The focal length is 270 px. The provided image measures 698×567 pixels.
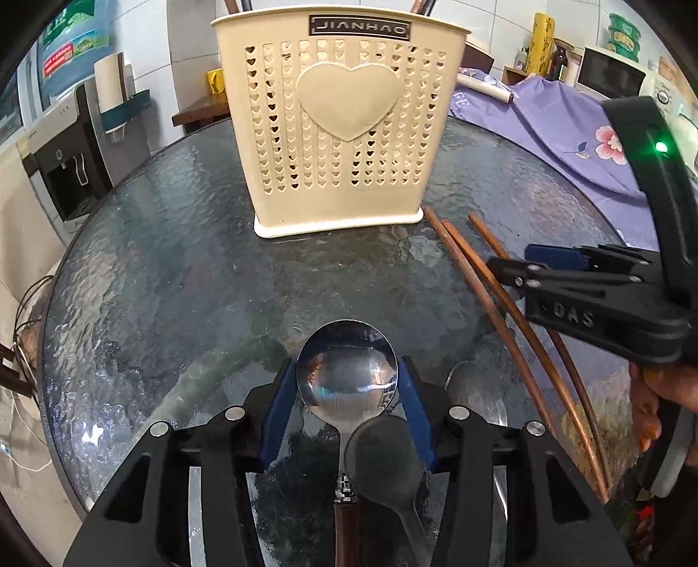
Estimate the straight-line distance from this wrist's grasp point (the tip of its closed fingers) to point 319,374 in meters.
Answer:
0.023

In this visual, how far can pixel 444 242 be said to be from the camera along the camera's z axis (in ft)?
0.631

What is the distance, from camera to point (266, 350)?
5.42 inches

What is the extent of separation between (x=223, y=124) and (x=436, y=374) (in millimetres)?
544

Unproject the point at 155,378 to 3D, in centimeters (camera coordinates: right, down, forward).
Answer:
(-11.2, 4.9, 12.0)

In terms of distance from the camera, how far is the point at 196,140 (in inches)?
13.95

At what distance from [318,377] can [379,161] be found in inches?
5.30

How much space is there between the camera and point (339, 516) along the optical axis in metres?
0.087

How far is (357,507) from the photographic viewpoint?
8.9 centimetres

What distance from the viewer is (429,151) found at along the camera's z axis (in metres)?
0.156

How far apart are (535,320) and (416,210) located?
131mm

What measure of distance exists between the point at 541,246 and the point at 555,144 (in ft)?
2.245

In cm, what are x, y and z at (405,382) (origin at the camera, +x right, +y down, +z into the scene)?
(2.3, 3.6, 10.2)

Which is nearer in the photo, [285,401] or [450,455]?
[450,455]

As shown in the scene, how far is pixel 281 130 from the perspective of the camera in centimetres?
12.7

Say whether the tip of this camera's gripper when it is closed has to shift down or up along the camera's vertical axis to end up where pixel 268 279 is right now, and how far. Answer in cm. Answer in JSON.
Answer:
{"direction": "up", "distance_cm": 4.4}

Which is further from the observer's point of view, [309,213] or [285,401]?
[309,213]

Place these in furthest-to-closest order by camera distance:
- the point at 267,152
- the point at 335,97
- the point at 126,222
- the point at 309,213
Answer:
the point at 126,222
the point at 309,213
the point at 267,152
the point at 335,97

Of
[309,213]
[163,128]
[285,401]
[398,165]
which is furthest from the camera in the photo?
[163,128]

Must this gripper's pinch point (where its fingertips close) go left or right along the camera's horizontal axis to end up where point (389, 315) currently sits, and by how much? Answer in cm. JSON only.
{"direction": "right", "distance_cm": 2.4}

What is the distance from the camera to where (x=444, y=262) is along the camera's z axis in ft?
0.598

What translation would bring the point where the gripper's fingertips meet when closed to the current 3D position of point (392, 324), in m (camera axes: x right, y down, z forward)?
(0.025, -0.017, 0.020)

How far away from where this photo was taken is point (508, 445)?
6.0 cm

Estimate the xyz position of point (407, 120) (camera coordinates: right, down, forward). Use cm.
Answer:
(3.6, -10.5, 13.5)

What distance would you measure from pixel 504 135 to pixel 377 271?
2.398ft

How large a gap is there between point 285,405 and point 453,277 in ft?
0.450

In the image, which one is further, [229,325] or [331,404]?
[229,325]
